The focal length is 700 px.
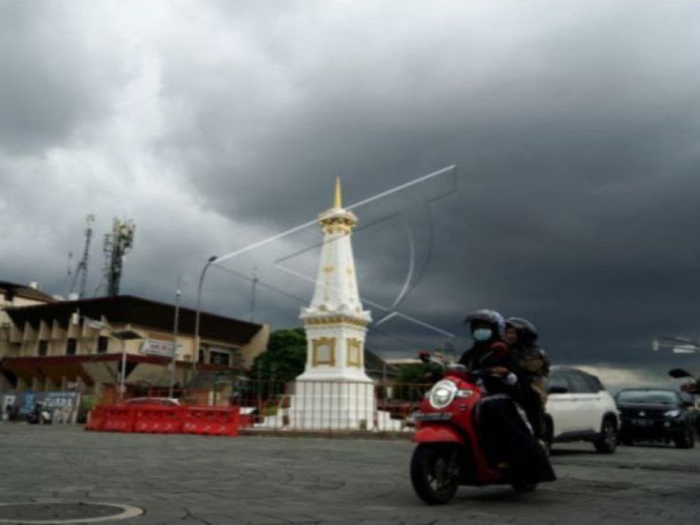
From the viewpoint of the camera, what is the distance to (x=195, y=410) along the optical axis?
68.9 ft

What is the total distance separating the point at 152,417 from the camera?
70.6 ft

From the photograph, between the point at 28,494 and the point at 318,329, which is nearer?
the point at 28,494

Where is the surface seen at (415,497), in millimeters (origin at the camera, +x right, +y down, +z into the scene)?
(546, 1974, 5866)

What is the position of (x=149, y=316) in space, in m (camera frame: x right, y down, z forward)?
(-13.78, 3.75, 47.68)

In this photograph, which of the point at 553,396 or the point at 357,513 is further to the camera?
the point at 553,396

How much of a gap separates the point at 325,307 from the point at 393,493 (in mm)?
20441

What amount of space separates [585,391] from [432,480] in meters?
8.26

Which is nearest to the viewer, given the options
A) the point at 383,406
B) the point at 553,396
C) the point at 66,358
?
the point at 553,396

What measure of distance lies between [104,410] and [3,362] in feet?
99.1

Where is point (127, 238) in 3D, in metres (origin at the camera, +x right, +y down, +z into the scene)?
(-18.71, -1.98, 58.09)

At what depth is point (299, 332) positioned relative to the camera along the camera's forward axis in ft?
178

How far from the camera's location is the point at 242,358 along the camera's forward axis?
56.2 meters

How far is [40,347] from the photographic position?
4802 centimetres

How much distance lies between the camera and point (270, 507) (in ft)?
16.4

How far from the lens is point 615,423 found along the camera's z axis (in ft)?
44.4

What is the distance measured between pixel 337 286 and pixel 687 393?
20312mm

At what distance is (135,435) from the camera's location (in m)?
18.4

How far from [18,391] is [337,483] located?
41.7 metres

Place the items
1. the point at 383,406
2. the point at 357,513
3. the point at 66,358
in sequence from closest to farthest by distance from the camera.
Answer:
the point at 357,513 → the point at 383,406 → the point at 66,358

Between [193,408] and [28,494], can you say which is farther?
[193,408]

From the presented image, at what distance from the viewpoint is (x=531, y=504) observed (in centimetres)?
550

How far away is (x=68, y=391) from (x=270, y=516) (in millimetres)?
41094
